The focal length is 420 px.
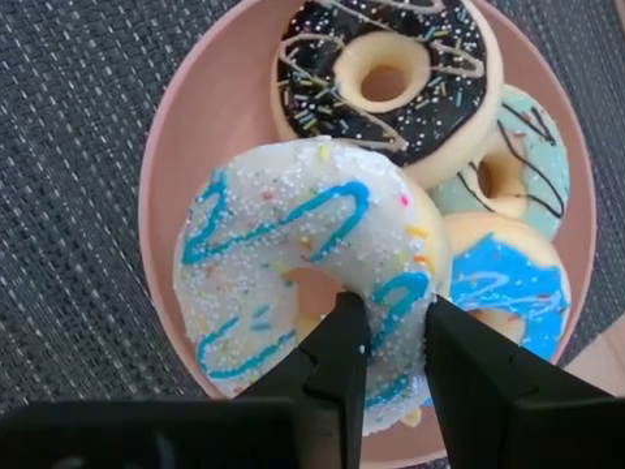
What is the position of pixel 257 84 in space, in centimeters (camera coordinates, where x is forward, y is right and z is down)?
(16.4, -2.1, -5.7)

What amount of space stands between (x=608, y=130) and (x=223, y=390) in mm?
241

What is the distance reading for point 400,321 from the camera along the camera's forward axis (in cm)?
9.4

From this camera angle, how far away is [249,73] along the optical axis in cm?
16.0

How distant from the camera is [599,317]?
22.1 centimetres

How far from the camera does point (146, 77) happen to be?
0.164m

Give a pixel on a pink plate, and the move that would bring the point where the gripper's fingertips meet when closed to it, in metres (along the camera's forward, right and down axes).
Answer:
(164,170), offset (0.035, -0.069, -0.040)

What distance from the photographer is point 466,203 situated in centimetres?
15.9

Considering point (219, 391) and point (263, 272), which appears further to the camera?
point (219, 391)

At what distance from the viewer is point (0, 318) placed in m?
0.151

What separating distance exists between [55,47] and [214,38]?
5.9cm

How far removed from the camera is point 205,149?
15.6 centimetres

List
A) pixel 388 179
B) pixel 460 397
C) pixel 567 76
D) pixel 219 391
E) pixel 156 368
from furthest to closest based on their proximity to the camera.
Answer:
pixel 567 76, pixel 156 368, pixel 219 391, pixel 388 179, pixel 460 397

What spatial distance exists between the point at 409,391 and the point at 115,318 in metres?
0.112

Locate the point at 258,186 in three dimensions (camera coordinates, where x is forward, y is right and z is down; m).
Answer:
(0.103, -0.013, -0.011)

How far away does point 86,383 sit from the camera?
157 mm

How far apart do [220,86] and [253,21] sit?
0.025 meters

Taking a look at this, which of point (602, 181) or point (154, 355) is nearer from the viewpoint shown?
point (154, 355)
